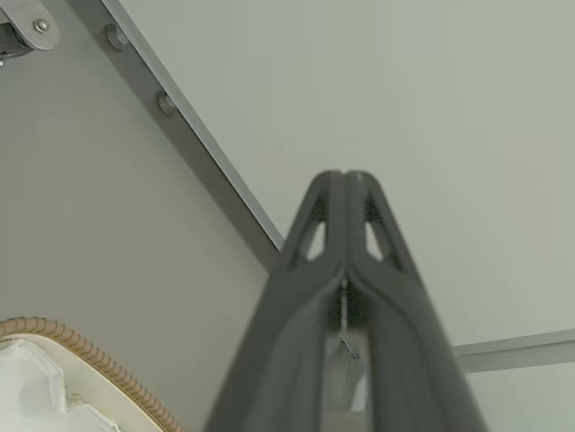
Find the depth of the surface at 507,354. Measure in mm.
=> Maybe 928mm.
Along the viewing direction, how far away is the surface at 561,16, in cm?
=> The camera is 52.9cm from the surface at 561,16.
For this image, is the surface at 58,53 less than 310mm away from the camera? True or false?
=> false
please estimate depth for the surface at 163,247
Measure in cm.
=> Approximately 75.9cm.
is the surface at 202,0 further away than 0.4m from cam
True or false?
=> true
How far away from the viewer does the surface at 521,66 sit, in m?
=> About 0.581m from the camera.
